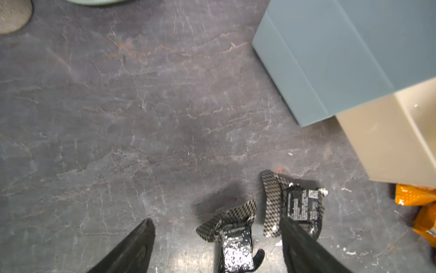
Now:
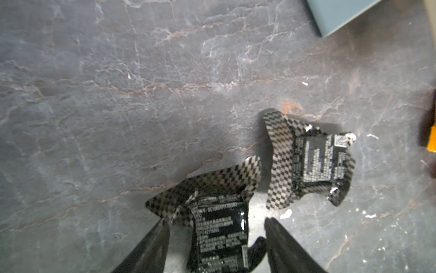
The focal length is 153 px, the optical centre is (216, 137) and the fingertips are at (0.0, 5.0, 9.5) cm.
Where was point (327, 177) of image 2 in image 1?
[304, 218]
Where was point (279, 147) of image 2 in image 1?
[270, 196]
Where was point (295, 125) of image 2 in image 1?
[282, 182]
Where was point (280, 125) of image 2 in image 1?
[272, 182]
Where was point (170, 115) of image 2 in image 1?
[207, 174]
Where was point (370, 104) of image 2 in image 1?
[342, 167]
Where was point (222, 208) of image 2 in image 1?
[236, 230]
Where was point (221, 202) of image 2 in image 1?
[235, 227]
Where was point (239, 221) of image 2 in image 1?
[246, 238]
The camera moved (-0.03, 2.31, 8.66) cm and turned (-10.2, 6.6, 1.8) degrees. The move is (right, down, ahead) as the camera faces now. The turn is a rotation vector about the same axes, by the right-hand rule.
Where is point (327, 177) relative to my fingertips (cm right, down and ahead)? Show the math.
Match in image 1: (304, 218)
Lens distortion: small
Corrected for the turn = (304, 218) rotated by (10.2, -6.6, -1.8) degrees = (279, 180)
Disparity in x = 279 - 327 = -48 px
Pixels from centre = 279 - 216 = 63 px
Depth = (focal length × move right - pixels from centre × move ahead) / disparity = (153 × (-0.03) - 63 × 8.66) / (-48) = (-4.59 - 545.58) / (-48) = -550.17 / (-48) = 11.5 cm
Right of the camera ≈ 8.4 cm
Down from the camera ≈ 2.8 cm
Offset = (right, down, depth) - fingertips = (8.4, 2.8, 11.5) - (0.0, 5.0, 9.5) = (8.4, -2.2, 2.0) cm
Would the fingertips close on that exact spot? no
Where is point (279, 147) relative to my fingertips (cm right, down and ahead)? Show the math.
Match in image 1: (270, 196)
Lens distortion: small
Corrected for the turn = (270, 196) rotated by (10.2, -6.6, -1.8) degrees = (250, 164)
Disparity in x = 250 - 279 = -29 px
Pixels from centre = 250 - 216 = 34 px
Depth = (focal length × move right - pixels from centre × move ahead) / disparity = (153 × (-0.03) - 34 × 8.66) / (-29) = (-4.59 - 294.44) / (-29) = -299.03 / (-29) = 10.3 cm
Right of the camera = (x - centre x) × depth / focal length = (279 - 216) × 10.3 / 153 = 4.2 cm
Down from the camera = (y - centre y) × depth / focal length = (147 - 137) × 10.3 / 153 = 0.7 cm
Offset = (right, down, depth) - fingertips = (4.2, 0.7, 10.3) - (0.0, 5.0, 9.5) = (4.2, -4.3, 0.8) cm
Would the fingertips close on that exact spot? no
